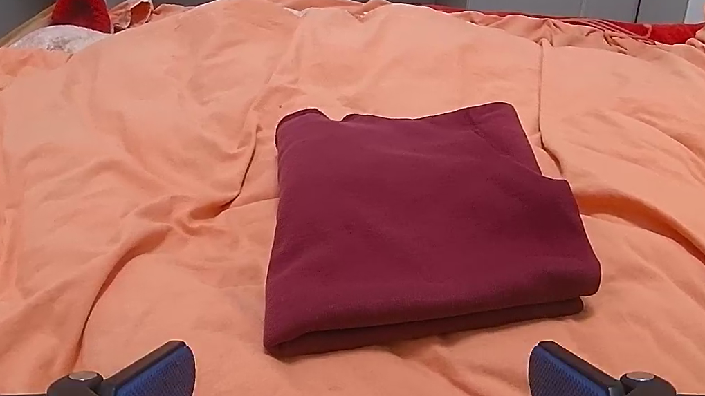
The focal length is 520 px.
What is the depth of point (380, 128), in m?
0.465
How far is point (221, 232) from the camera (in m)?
0.419
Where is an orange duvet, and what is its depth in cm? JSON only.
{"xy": [19, 217], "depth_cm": 39.9}
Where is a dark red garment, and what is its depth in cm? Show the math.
Position in the image: (411, 227)
Edges: (275, 235), (572, 197)
Apparent span = sqrt((572 - 275)**2 + (235 - 197)**2) = 299 px
Physical span ~ 20.3 cm
Depth = focal length * physical span / apparent span = 520 * 20.3 / 299 = 35.3 cm
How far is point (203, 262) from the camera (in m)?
0.367
